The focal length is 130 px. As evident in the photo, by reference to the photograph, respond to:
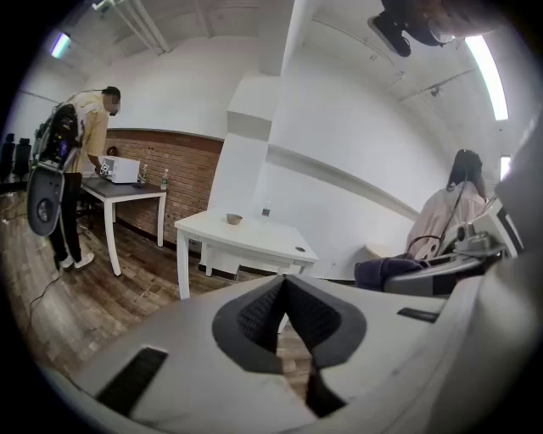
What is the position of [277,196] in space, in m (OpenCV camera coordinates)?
(-0.007, -0.187, 1.343)

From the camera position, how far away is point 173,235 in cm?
132.0

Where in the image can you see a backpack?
(59, 136)

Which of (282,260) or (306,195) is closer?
(282,260)

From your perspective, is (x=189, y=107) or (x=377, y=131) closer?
(x=189, y=107)

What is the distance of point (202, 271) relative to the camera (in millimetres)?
1247

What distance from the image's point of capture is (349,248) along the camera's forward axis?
1.560 metres

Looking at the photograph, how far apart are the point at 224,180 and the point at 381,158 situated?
1862mm

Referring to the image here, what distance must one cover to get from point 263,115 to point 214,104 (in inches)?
27.08

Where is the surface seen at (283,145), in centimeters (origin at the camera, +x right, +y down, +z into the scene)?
(5.9, -67.0, 115.9)

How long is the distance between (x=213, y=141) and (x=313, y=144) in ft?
3.553

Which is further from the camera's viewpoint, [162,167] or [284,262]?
[162,167]

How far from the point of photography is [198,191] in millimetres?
1292

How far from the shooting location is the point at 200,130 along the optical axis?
42.31 inches

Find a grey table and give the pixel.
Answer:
[119,191]

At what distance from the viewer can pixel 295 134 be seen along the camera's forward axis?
1152 mm

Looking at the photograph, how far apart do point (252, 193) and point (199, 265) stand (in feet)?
3.293

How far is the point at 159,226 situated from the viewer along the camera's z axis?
1243 millimetres

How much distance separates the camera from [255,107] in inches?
34.92
